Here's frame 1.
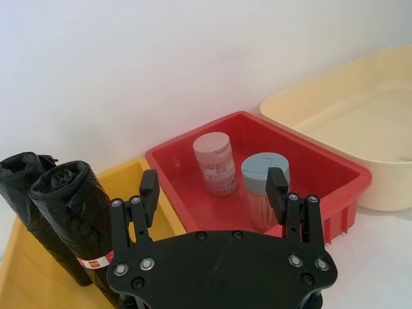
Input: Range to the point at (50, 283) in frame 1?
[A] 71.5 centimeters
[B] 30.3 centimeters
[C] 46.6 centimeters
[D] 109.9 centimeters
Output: [B]
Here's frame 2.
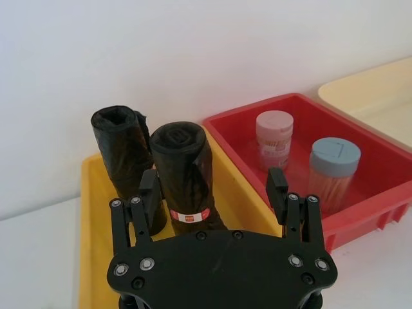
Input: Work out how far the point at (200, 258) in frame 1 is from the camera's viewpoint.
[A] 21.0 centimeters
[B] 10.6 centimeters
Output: [B]
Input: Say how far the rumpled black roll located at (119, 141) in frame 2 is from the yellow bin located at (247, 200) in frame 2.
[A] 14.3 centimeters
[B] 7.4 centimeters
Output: [A]
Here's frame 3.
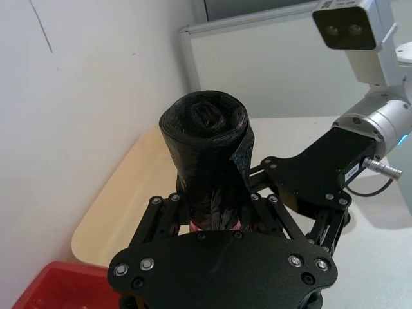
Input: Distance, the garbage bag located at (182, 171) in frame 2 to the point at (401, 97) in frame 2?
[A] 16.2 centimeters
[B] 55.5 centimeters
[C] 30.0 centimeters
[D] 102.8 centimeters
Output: [B]
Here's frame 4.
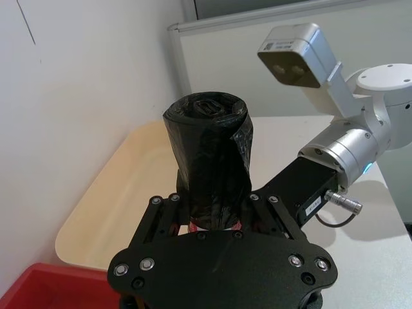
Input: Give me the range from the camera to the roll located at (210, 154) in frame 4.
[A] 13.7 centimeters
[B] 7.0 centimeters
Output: [A]
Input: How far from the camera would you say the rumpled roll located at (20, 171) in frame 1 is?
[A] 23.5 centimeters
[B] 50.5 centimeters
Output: [A]
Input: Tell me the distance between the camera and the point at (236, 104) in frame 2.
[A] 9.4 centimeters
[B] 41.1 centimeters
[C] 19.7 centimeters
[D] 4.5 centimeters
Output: [B]
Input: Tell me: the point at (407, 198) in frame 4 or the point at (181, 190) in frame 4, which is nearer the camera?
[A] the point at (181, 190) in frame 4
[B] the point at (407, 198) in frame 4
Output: [A]
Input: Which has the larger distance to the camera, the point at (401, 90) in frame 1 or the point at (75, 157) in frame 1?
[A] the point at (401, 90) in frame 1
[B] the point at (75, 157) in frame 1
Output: [A]
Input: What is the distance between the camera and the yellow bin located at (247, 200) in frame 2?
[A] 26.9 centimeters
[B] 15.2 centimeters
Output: [A]
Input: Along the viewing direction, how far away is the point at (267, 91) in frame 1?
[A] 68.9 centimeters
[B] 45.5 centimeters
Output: [B]
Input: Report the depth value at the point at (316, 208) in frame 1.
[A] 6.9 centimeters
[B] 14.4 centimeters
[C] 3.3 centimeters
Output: [B]
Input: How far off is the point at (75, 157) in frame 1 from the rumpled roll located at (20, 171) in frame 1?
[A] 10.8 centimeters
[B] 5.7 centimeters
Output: [A]
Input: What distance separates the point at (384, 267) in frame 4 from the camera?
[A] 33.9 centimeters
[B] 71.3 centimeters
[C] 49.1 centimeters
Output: [A]
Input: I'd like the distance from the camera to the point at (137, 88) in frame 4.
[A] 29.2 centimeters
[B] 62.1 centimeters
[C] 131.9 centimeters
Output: [B]
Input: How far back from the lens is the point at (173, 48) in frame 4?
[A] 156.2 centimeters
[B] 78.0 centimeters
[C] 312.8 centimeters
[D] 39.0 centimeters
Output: [B]
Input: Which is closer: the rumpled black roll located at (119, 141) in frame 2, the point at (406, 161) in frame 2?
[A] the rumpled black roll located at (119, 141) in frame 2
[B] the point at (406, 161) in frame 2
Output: [A]
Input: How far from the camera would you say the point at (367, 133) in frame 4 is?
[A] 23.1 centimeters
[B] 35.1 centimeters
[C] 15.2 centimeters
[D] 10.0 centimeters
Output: [A]
